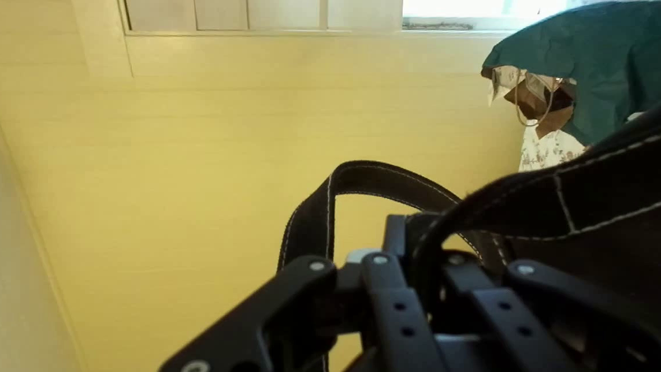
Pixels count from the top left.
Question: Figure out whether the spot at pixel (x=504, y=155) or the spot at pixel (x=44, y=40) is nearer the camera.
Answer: spot at pixel (x=44, y=40)

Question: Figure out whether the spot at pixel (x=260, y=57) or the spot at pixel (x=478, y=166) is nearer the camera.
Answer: spot at pixel (x=260, y=57)

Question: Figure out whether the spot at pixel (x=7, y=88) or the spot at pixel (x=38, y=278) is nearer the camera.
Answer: spot at pixel (x=7, y=88)

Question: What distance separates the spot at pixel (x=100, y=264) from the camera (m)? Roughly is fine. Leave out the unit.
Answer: 1.4

